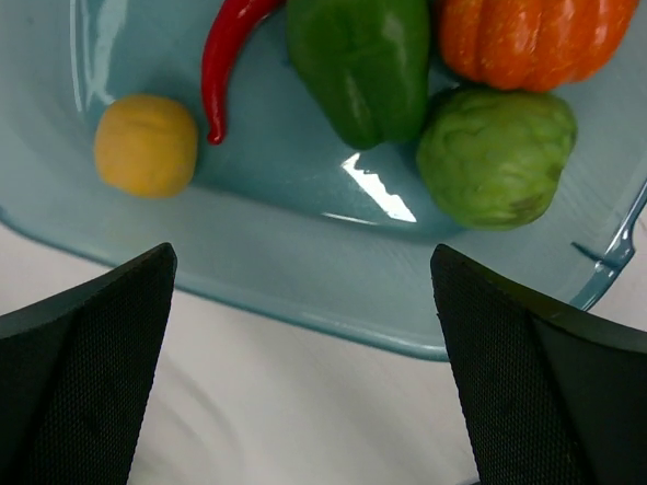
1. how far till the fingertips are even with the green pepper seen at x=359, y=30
The green pepper seen at x=359, y=30: 10.0 centimetres.
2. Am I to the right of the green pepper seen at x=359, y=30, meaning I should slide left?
nope
